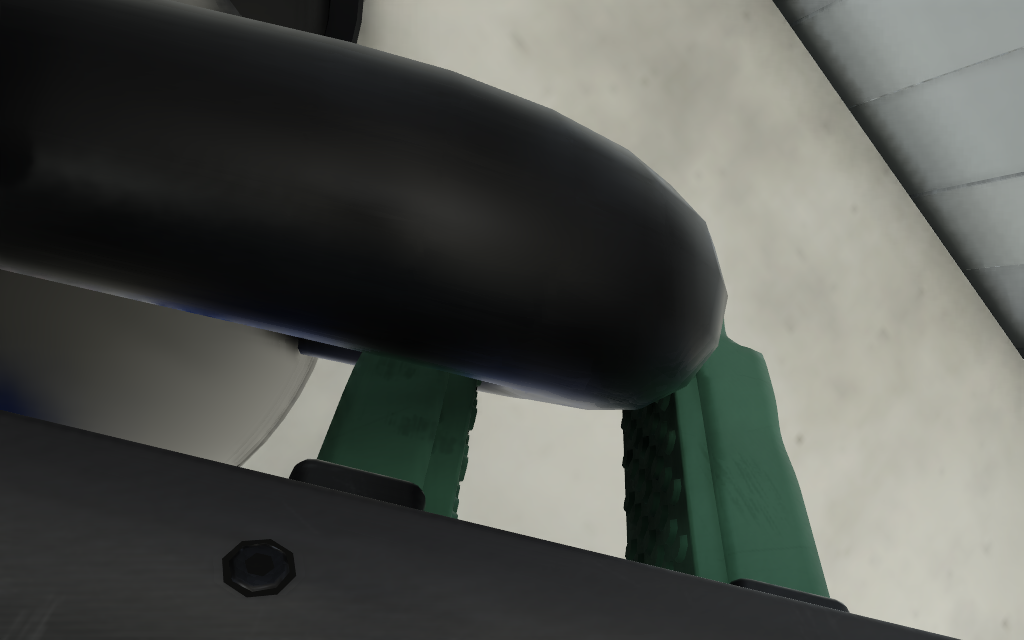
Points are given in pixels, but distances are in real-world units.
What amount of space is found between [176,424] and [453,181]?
4.32 inches

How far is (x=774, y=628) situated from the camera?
0.215 ft

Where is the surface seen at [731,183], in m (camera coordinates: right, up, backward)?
(0.103, 0.064, -0.415)

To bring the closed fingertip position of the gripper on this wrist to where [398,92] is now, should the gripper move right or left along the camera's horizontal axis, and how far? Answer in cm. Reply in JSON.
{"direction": "left", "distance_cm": 1.8}

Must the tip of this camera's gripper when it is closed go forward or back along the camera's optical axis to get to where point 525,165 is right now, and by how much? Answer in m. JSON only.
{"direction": "back", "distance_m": 0.087}

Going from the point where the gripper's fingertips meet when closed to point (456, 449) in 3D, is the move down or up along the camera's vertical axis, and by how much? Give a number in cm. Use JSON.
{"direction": "down", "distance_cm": 2.3}

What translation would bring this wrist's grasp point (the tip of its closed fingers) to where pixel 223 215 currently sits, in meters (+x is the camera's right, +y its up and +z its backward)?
(-0.030, -0.003, 0.091)

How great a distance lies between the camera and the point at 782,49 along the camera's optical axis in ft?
1.410

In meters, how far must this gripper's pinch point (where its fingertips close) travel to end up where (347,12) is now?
0.214

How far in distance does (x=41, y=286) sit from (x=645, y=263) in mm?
62

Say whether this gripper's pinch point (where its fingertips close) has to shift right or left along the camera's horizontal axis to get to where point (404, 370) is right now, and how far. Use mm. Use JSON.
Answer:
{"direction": "left", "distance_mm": 22}

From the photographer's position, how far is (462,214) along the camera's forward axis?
63 mm

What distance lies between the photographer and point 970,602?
1.527ft

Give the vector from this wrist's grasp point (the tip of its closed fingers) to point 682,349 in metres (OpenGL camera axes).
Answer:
(0.006, -0.013, 0.071)

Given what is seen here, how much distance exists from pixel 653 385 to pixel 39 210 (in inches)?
2.08

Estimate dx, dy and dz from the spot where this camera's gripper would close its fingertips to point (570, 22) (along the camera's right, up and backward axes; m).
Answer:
(0.016, 0.120, -0.233)

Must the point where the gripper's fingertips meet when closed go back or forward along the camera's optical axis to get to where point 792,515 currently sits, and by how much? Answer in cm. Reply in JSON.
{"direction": "back", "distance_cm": 5.6}

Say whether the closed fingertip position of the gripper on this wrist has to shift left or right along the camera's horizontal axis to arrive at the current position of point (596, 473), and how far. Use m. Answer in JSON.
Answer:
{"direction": "right", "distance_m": 0.027}

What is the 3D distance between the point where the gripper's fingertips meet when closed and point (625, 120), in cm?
25.8

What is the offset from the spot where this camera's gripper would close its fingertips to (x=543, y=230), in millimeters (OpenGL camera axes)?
(-7, -3, 87)
